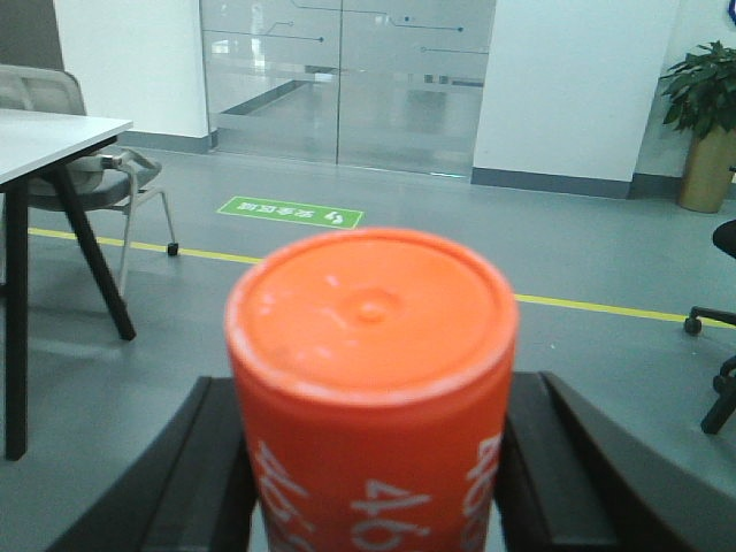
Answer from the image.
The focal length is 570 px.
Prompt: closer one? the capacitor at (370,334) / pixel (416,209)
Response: The capacitor at (370,334)

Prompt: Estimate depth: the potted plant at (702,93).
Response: Approximately 3.12 m

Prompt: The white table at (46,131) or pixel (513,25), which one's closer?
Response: The white table at (46,131)

